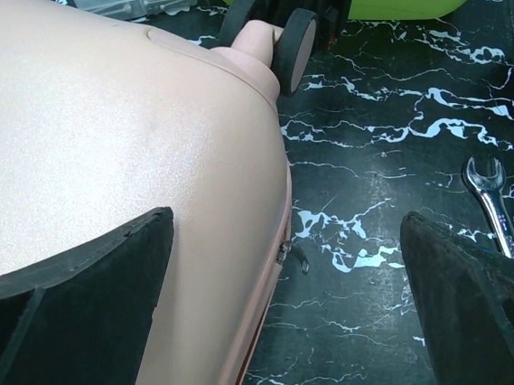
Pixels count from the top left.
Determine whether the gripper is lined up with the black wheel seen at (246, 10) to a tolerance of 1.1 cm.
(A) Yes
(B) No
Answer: (B) No
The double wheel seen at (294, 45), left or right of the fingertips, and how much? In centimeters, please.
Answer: 0.4 cm right
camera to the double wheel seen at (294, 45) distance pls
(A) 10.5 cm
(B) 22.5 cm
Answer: (B) 22.5 cm
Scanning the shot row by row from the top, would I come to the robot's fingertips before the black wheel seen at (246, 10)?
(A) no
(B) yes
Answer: (A) no
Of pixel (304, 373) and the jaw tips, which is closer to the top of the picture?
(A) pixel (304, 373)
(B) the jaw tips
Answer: (B) the jaw tips
